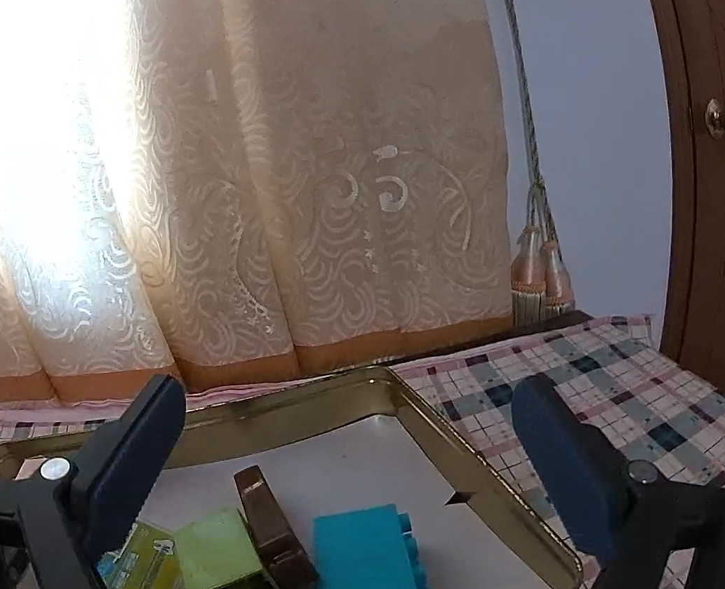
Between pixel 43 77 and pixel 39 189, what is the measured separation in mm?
90

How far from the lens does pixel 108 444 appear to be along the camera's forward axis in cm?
7.5

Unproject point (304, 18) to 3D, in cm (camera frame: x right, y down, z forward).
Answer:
(-4.1, -19.7, 26.2)

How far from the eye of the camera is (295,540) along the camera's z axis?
0.487 ft

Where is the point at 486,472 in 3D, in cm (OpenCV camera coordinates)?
(5.8, 8.3, 18.3)

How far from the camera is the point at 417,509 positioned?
0.698ft

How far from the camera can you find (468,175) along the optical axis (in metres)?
0.340

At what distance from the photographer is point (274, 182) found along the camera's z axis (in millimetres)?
309

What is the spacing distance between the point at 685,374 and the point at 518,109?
299mm

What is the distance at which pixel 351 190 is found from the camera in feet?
1.052

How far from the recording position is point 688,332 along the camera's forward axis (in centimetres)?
57.4

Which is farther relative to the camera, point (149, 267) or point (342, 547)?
point (149, 267)

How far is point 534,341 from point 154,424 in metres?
0.356

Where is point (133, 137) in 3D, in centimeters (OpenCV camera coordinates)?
(-18.7, -12.6, 30.0)

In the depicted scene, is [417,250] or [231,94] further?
[417,250]

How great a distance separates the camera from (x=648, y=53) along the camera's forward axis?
1.359 feet

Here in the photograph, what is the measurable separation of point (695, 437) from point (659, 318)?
41.4cm

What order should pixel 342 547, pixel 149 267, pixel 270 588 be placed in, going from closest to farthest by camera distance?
pixel 270 588 < pixel 342 547 < pixel 149 267

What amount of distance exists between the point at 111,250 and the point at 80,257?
0.029 m

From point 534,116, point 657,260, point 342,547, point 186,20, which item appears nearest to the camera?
point 342,547

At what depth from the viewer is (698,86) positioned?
0.442m

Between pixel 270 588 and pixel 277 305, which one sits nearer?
pixel 270 588

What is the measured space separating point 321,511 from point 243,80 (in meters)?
0.288
